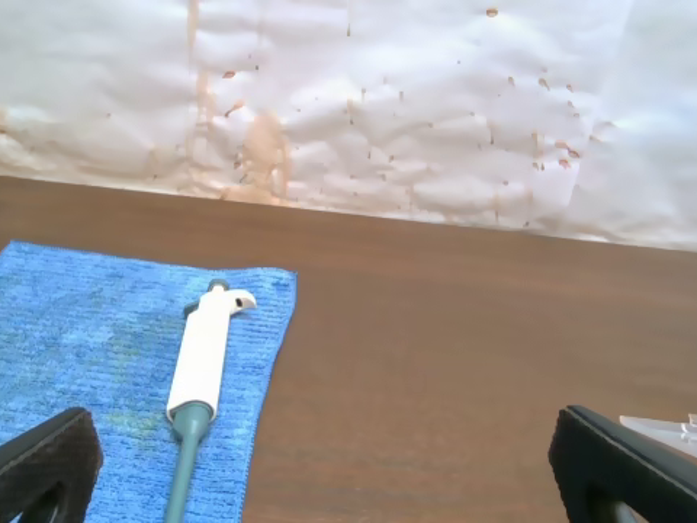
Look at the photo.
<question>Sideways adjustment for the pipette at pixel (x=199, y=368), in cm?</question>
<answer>9.1 centimeters to the left.</answer>
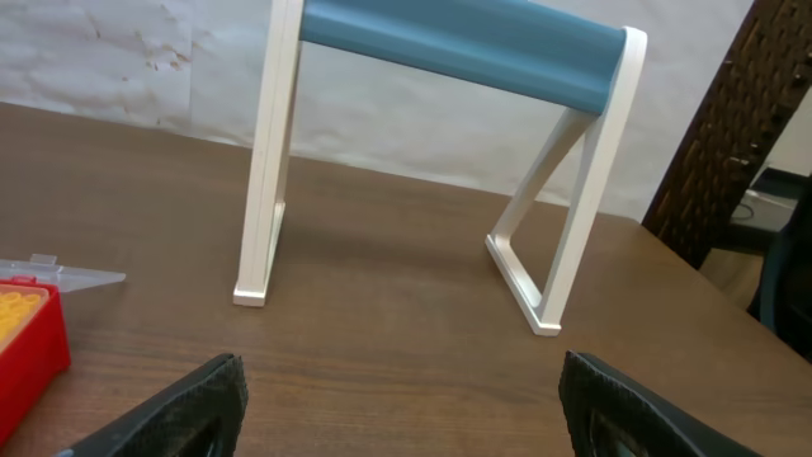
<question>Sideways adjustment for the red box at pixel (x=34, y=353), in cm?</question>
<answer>20.7 centimeters to the left.</answer>
